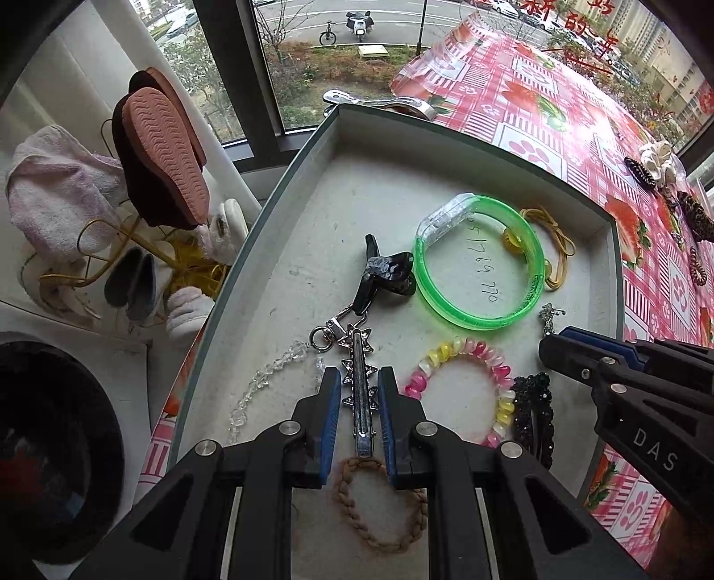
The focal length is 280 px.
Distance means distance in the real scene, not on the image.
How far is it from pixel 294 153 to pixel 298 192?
0.613 metres

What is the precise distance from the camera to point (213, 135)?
0.418 meters

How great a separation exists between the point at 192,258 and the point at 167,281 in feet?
0.324

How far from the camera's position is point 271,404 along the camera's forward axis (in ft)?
0.422

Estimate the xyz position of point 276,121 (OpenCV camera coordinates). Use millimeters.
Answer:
(-212, -462, 560)

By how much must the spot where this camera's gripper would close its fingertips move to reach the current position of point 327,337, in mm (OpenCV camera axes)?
(-16, -19, 5)

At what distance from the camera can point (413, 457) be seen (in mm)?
69

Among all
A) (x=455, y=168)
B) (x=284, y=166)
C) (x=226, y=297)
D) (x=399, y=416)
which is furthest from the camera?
(x=284, y=166)

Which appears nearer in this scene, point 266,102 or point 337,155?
point 337,155

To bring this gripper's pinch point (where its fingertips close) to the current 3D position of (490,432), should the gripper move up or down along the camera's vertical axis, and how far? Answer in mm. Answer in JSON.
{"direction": "down", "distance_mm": 33}

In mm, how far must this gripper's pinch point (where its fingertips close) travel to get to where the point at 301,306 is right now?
47

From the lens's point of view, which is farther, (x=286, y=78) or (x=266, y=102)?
(x=286, y=78)

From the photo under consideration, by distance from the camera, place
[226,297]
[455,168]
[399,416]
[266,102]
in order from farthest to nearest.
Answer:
[266,102], [455,168], [226,297], [399,416]

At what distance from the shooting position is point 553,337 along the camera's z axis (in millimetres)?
122

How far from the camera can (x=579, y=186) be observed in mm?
173

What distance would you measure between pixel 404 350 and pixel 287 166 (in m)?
0.715

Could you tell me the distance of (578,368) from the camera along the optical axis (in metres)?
0.099

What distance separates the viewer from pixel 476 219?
154 millimetres

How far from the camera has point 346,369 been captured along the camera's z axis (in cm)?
13.1

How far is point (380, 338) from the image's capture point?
0.136 metres

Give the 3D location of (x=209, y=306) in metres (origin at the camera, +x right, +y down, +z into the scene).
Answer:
(-0.319, 0.003, 0.523)

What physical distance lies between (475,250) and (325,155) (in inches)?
4.33

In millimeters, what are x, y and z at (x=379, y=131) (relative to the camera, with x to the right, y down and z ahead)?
(12, -112, 152)

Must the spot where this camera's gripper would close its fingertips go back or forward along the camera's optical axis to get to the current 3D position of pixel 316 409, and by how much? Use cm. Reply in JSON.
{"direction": "back", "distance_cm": 4.3}

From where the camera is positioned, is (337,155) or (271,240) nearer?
(271,240)

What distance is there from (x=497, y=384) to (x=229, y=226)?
56.2 centimetres

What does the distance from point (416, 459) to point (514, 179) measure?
170 millimetres
